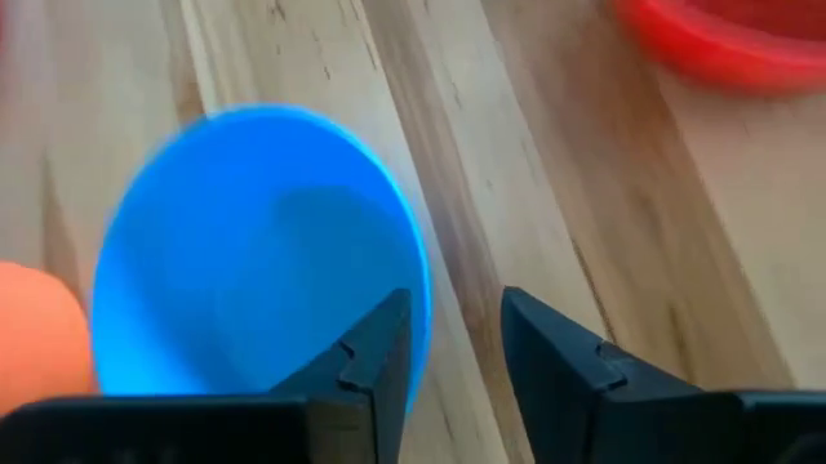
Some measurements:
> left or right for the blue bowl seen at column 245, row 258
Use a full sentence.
To bring the tool in line with the blue bowl seen at column 245, row 258, nudge it left.
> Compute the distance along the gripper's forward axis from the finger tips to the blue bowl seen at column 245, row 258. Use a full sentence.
Along the gripper's pointing direction, the blue bowl seen at column 245, row 258 lies ahead of the fingertips by 6.2 centimeters.
